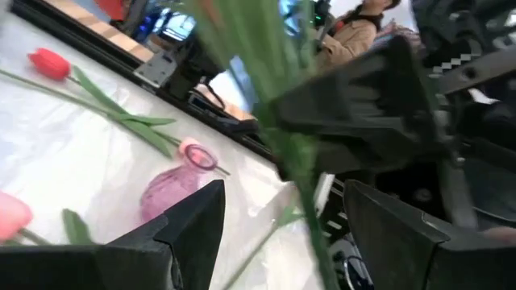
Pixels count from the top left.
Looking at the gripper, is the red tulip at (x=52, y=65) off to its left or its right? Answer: left
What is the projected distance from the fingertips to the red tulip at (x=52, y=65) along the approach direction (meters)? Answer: 0.285
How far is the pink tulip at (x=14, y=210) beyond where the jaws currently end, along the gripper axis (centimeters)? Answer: 8.0
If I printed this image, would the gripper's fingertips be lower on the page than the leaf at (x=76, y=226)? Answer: no
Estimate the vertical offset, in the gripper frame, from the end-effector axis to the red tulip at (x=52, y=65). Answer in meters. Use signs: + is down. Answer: -0.040
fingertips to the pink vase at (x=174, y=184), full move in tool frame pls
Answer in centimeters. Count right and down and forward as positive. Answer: (-10.4, 7.9, 15.5)
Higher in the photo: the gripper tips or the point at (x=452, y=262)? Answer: the gripper tips
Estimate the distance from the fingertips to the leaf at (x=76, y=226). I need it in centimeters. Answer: 24.0
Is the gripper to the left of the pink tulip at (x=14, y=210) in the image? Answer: no
